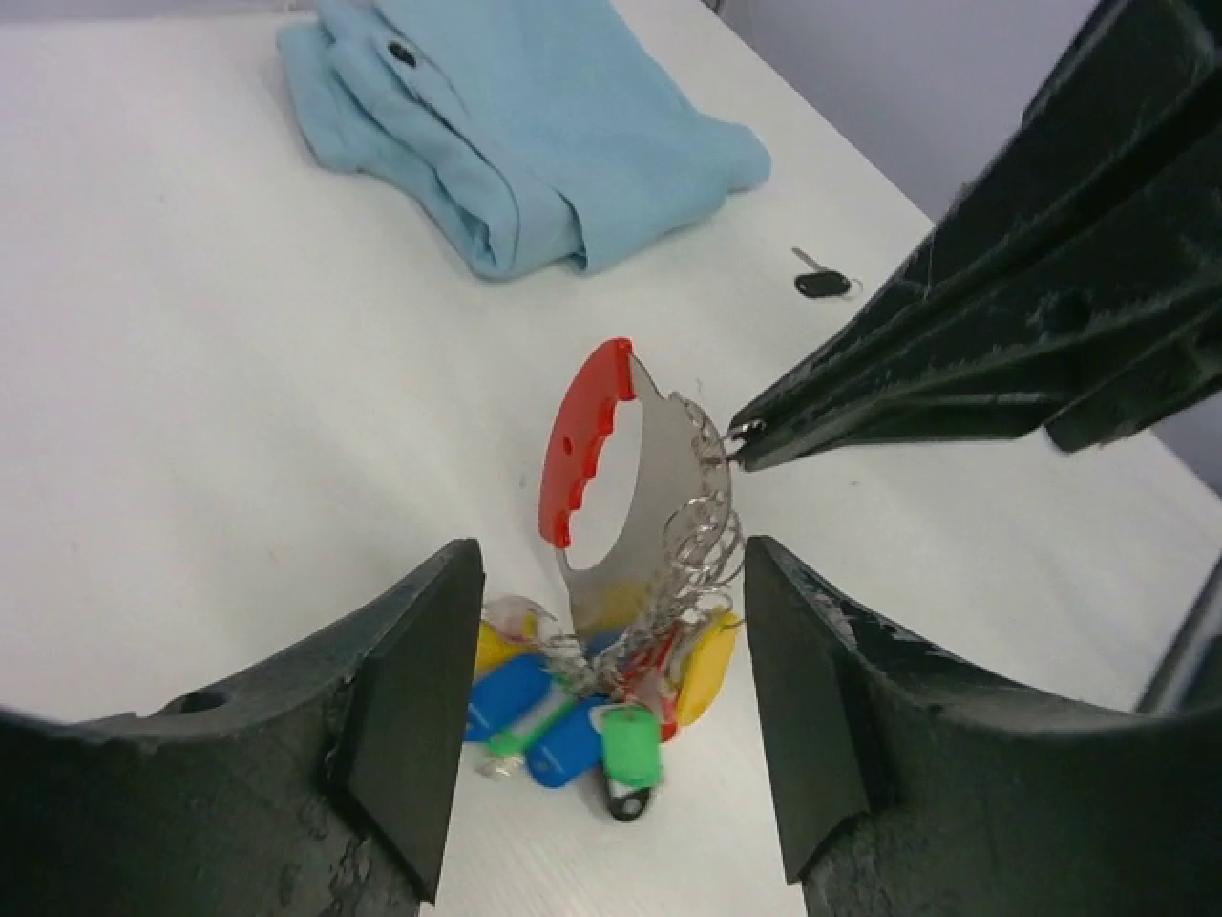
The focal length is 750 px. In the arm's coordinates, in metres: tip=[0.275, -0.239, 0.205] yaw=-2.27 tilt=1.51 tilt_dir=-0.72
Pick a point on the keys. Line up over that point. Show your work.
Keys: pixel (592, 717)
Where the gripper would land: (460, 774)
Offset right in the image ≈ 0.043 m
Offset up in the image ≈ 0.017 m
Image right, in the arm's axes = (cos(yaw), sin(yaw)) = (cos(-2.27), sin(-2.27)) = (-0.644, -0.765)
Image up, in the arm's axes = (-sin(yaw), cos(yaw)) = (0.765, -0.644)
Move = offset right · image right + offset up · image up = 0.043 · (-0.644, -0.765) + 0.017 · (0.765, -0.644) = (-0.015, -0.044) m
Goal = tip + move = (0.275, -0.239) + (-0.015, -0.044) = (0.260, -0.283) m
Length of the move = √((-0.015)² + (-0.044)²) = 0.046 m
Lined up before the move (within 0.02 m)? 0.046 ≥ 0.02, so no
